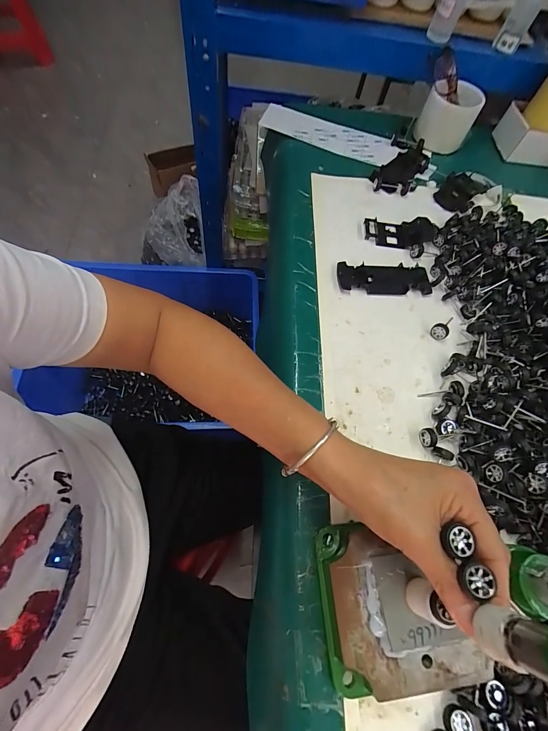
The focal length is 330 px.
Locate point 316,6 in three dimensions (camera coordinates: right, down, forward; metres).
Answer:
(0.067, -0.571, 0.524)

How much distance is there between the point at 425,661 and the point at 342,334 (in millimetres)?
303

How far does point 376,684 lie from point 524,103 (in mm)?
863

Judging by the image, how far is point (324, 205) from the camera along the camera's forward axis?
48.5 centimetres

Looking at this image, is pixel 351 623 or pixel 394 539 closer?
pixel 394 539

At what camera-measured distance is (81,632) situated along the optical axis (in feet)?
0.986

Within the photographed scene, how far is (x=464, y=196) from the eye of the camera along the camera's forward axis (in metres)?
0.516

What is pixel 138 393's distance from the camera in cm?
107.5

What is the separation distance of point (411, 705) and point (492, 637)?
15.4 cm

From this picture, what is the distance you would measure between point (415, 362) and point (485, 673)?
0.276 metres

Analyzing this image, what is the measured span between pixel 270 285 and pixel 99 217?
1138 millimetres

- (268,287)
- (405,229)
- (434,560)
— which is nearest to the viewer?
(434,560)

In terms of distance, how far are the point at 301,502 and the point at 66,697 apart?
0.293m

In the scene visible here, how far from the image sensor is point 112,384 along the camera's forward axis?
3.656 ft

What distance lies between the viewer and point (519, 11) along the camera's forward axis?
499mm

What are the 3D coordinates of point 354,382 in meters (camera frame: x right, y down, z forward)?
(0.090, 0.019, 0.372)

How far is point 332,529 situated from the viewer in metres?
0.300

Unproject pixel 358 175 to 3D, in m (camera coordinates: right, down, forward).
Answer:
(0.137, -0.308, 0.535)

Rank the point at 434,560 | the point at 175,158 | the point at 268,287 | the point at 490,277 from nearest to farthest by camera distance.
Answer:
the point at 434,560, the point at 490,277, the point at 268,287, the point at 175,158

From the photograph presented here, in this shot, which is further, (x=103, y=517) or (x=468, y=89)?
(x=468, y=89)

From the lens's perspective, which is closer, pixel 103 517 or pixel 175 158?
pixel 103 517

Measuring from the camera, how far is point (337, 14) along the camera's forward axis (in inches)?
20.48

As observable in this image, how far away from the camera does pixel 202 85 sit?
593mm
